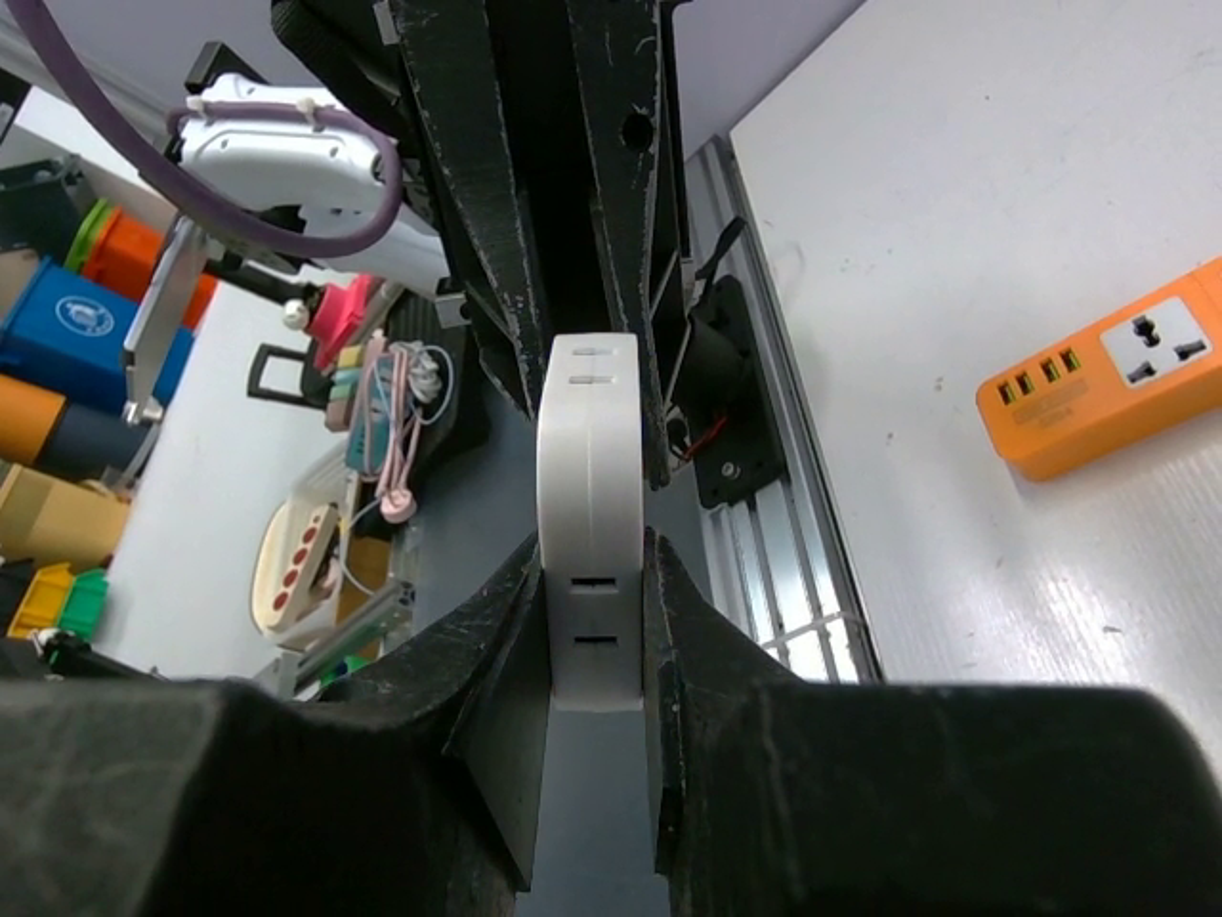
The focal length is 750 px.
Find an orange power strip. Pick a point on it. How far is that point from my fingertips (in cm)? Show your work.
Where the fingertips would meet: pixel (599, 548), depth: about 14.9 cm
Orange power strip: pixel (1135, 373), depth: about 32.7 cm
Ahead = object depth - fingertip depth = 32.7 - 14.9 = 17.8 cm
Right of the fingertips: about 22.9 cm
Down from the fingertips: about -5.4 cm
Total distance = sqrt(ahead^2 + right^2 + down^2) = sqrt(17.8^2 + 22.9^2 + (-5.4)^2) = 29.5 cm
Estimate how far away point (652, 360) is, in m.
0.177
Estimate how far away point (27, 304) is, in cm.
227.4
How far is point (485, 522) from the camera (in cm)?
78.5
